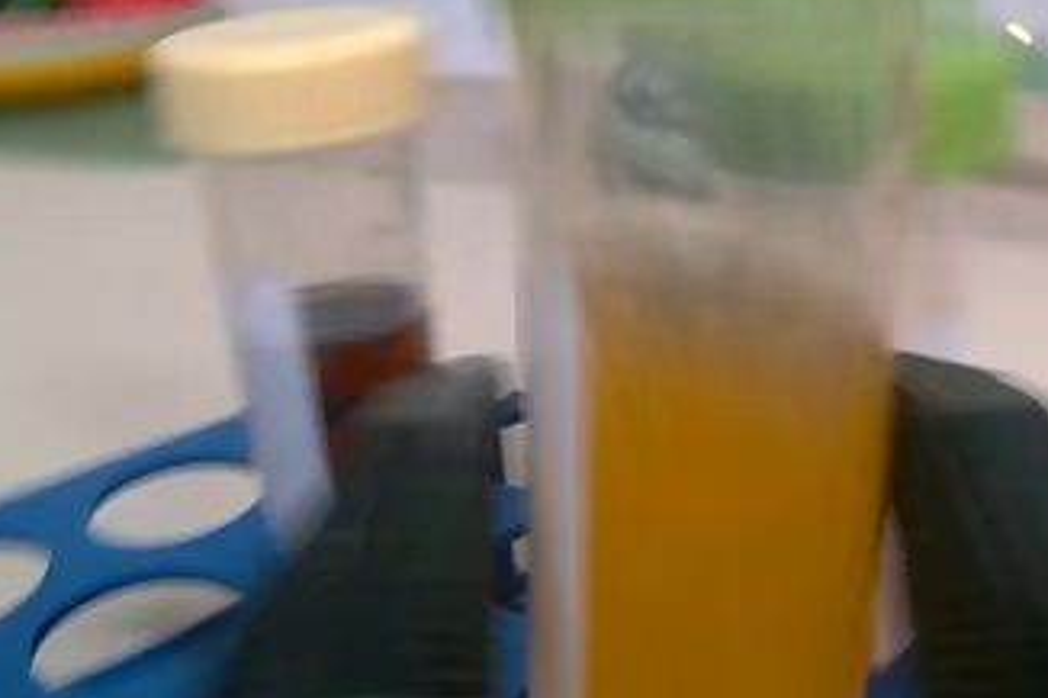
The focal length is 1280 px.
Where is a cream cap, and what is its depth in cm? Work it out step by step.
Location: (287, 82)
Edges: (156, 96), (424, 66)
Span in pixels = sqrt((424 - 156)**2 + (96 - 66)**2) = 270 px
True span ~ 3.3 cm
Distance = focal length * true span / span in pixels = 1280 * 3.3 / 270 = 15.6 cm
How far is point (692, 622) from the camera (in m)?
0.095
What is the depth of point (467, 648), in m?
0.076
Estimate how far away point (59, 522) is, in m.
0.188
